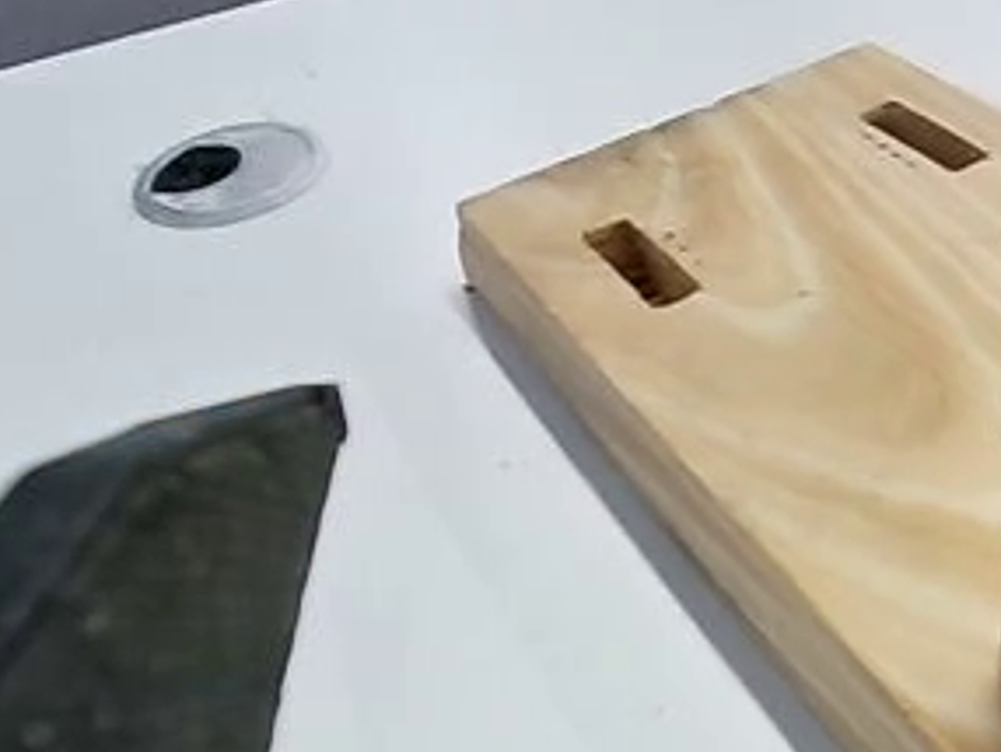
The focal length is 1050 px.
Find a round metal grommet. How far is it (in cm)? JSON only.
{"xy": [243, 169], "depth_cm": 33.8}
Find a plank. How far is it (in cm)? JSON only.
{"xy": [778, 306], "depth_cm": 22.7}
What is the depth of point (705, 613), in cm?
20.5
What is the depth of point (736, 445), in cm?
19.9
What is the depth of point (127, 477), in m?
0.068
